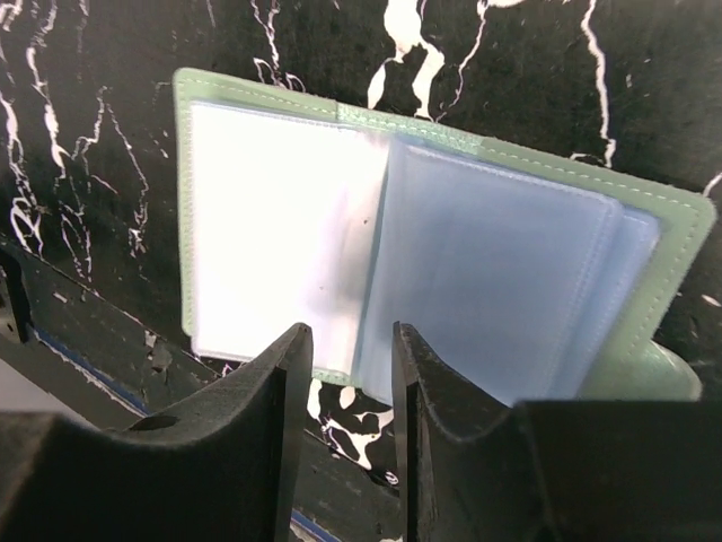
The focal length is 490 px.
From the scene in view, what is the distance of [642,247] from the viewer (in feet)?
0.386

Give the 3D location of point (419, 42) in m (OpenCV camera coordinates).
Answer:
(0.016, -0.062, 0.132)

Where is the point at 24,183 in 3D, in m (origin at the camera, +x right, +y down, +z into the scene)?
(-0.177, -0.046, 0.261)

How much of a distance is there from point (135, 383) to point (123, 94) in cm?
17.0

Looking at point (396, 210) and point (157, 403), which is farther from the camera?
point (157, 403)

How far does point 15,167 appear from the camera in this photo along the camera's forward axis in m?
0.260

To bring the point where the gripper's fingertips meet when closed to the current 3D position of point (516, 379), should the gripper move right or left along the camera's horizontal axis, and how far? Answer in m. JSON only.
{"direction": "right", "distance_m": 0.051}

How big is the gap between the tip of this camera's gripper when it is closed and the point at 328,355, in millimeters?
37

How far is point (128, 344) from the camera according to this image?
0.915 feet

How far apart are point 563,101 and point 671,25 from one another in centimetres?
2.6

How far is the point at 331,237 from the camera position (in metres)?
0.161

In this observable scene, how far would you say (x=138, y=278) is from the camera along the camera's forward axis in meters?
0.244

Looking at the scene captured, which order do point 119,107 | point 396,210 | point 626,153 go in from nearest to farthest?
point 626,153, point 396,210, point 119,107

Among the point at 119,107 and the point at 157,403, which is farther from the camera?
the point at 157,403

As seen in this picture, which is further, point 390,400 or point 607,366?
point 390,400

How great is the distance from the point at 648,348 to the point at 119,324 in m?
0.258

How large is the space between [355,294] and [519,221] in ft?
0.203

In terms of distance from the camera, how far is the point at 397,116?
141mm

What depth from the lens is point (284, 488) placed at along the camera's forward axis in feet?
0.380

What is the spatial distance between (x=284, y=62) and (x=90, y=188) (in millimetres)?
132

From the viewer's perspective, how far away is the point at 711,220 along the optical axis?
0.113m

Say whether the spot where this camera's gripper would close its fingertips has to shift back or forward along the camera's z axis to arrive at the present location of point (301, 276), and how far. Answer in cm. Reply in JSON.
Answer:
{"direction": "forward", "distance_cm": 2.0}

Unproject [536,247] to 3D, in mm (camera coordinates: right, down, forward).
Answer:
(47, -6, 131)

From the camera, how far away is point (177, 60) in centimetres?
17.6

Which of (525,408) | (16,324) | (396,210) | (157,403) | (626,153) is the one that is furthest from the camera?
(16,324)

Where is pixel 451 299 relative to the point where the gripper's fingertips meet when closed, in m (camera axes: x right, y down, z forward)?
(0.032, -0.010, 0.000)

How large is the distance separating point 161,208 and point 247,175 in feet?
0.246
